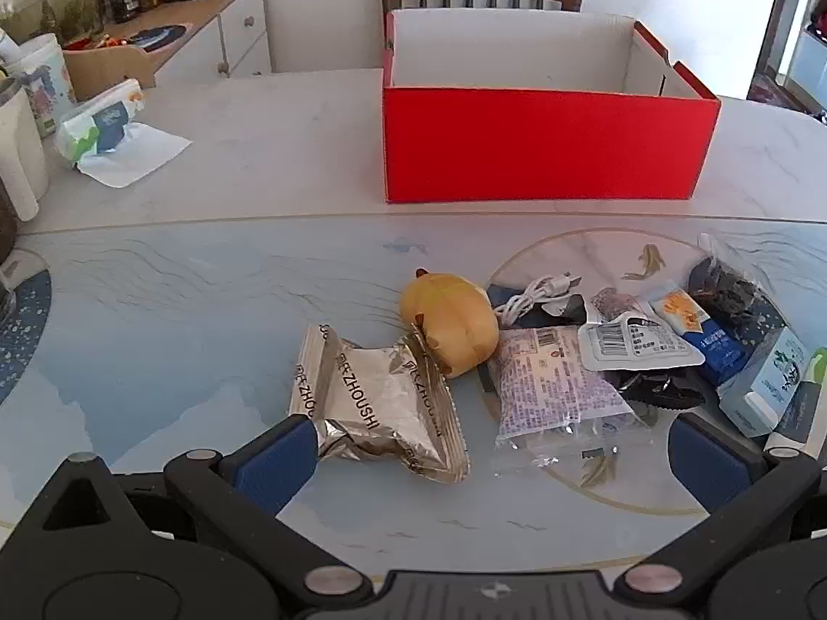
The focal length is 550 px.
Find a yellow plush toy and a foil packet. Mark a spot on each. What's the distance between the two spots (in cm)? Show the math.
Yellow plush toy: pixel (453, 314), depth ≈ 30.8 cm
Foil packet: pixel (372, 403), depth ≈ 27.4 cm
Offset in the image plane ≈ 6.0 cm
Depth offset = 30.8 - 27.4 = 3.4 cm
Distance = √(offset in the image plane² + depth offset²) = √(6.0² + 3.4²) = 6.9 cm
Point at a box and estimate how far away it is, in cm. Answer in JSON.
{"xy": [501, 104], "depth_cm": 39.3}
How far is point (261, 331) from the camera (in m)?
0.348
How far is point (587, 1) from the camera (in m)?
1.183
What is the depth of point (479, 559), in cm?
25.2
